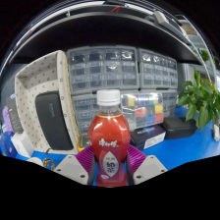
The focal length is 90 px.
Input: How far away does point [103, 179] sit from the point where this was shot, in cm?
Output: Point [103, 179] sits about 12cm away.
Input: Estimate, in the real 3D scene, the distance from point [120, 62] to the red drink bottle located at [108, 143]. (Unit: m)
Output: approx 0.30m
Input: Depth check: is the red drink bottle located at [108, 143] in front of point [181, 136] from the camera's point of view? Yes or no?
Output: yes
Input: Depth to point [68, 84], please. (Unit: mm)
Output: 264mm, roughly.
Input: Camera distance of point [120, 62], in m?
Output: 0.29m from the camera.
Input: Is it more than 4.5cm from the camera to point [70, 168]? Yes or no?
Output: yes
